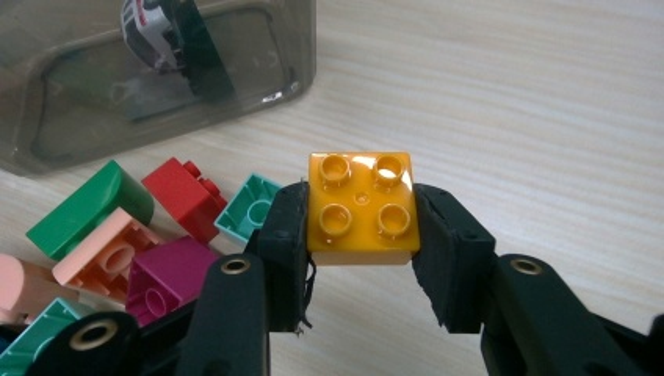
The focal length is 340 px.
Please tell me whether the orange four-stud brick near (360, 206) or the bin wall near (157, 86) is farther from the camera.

bin wall

